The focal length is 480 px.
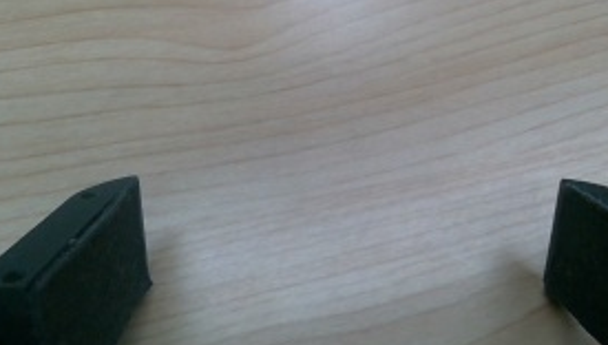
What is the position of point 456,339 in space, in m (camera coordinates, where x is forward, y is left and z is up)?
(0.094, -0.030, -0.033)

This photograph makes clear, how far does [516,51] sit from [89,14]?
0.12 meters

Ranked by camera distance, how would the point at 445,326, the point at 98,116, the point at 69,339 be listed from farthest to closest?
the point at 98,116 → the point at 445,326 → the point at 69,339

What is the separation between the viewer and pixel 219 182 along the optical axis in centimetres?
11.1

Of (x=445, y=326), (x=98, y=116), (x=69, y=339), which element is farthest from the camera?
(x=98, y=116)

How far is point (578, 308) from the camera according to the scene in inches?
3.25

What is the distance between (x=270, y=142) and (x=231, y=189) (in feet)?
0.05

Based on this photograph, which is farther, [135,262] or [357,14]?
[357,14]

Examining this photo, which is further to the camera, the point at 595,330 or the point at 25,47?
the point at 25,47

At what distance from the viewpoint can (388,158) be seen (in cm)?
11.4

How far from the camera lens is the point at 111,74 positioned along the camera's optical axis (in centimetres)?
12.6

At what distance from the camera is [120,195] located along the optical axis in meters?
0.08

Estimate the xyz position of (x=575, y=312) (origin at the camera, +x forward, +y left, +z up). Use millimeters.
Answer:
(86, -49, -25)

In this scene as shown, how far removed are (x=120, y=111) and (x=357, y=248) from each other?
2.68 inches

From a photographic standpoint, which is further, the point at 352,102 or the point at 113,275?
the point at 352,102

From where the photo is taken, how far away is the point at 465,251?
103 mm

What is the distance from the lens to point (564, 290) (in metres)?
0.09

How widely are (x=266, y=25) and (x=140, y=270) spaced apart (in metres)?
0.08

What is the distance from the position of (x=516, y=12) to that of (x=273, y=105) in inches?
3.01

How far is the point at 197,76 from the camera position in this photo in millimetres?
126

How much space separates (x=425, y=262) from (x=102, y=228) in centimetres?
6.4

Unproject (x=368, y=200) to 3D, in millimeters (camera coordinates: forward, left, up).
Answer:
(109, -14, -6)

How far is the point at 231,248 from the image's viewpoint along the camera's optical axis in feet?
0.34
